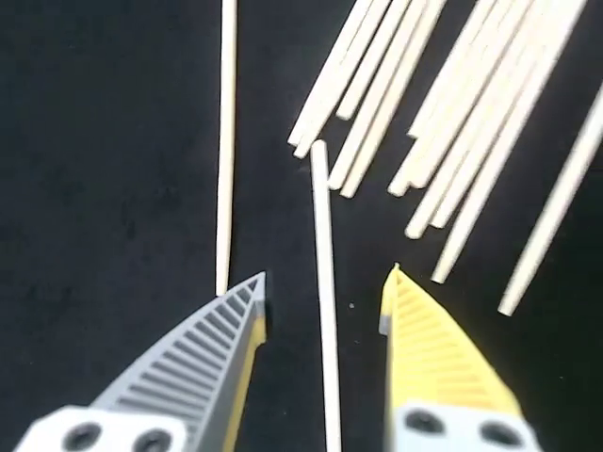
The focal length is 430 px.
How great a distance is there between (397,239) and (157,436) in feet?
0.402

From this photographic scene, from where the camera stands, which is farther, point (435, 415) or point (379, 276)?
point (379, 276)

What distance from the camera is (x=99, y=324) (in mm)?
181

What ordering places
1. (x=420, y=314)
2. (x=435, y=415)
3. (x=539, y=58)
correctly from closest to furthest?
1. (x=435, y=415)
2. (x=420, y=314)
3. (x=539, y=58)

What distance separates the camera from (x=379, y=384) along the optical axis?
17.5 centimetres

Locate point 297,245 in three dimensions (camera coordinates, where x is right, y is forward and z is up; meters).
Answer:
(0.002, 0.174, -0.010)

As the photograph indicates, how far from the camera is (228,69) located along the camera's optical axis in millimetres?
175

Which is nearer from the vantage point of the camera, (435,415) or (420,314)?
(435,415)

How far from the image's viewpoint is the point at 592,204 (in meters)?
0.167

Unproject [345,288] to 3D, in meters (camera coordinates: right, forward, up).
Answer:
(0.022, 0.174, -0.028)

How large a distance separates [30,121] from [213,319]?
133 millimetres

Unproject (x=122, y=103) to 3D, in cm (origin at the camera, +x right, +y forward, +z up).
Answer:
(-7.0, 17.8, 4.9)

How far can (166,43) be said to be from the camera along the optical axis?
177mm

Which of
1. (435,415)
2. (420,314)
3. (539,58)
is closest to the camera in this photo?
(435,415)

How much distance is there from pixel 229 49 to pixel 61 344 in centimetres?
14.2

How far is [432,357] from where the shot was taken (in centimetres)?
9.7

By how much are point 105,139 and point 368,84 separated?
11.0 centimetres

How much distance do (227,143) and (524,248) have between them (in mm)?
125

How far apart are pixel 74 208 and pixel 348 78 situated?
4.93 inches

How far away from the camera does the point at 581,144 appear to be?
0.547ft

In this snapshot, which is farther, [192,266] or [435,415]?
[192,266]

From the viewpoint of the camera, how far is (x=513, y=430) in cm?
7.4

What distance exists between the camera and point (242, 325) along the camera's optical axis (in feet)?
0.355
